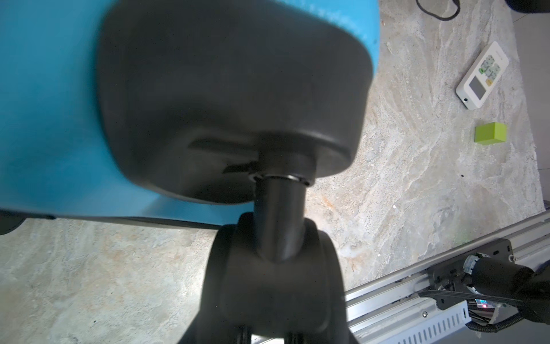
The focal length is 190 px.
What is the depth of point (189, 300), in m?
0.259
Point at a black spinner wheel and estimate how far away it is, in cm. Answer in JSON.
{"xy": [268, 283], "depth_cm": 5.5}
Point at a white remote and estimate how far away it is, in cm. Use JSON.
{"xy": [482, 76], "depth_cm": 37.4}
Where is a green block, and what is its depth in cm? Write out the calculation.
Location: (489, 138)
Opposite edges: (490, 123), (490, 144)
Span in the image = 144 − 123 = 21 px
True span ≈ 3.8 cm
Distance = focal length × true span ÷ span in the image = 190 × 3.8 ÷ 21 = 34.4 cm
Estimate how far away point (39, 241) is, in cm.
22.5
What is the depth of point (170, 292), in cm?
25.4
